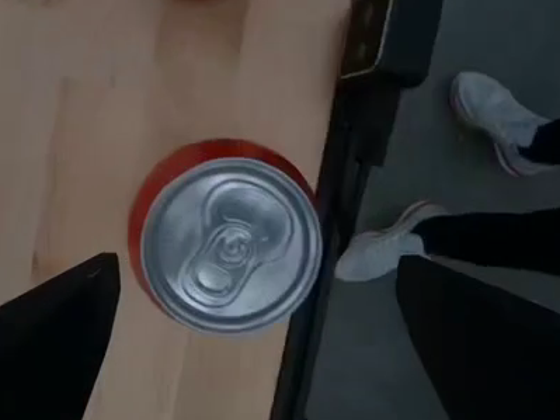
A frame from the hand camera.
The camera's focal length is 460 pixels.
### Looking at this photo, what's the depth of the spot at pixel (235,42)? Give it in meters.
That's 0.244m.

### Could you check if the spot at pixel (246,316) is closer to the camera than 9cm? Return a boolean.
False

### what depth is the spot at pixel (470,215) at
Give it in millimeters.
Maybe 939mm.

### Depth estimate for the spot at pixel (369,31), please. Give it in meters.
Close to 0.223m.

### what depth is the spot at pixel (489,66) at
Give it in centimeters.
Roughly 112.6cm from the viewpoint.

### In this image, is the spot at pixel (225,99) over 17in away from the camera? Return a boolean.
False

